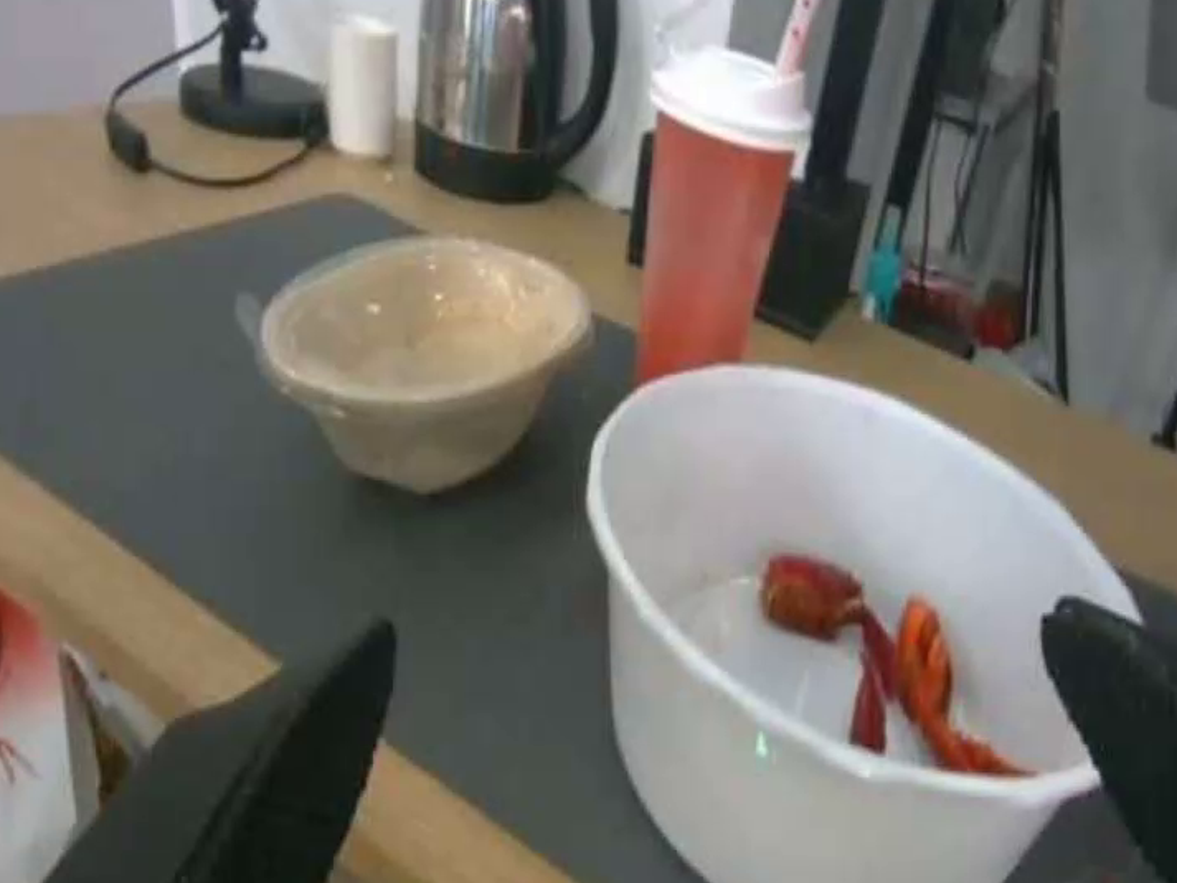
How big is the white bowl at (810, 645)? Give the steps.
Real size ~ 23.2 cm
Endpoints: (652, 817), (989, 454)
Size in the image = sqrt((989 - 652)**2 + (817 - 454)**2) = 495 px
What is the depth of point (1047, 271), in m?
2.968
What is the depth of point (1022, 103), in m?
2.508
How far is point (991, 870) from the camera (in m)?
0.288
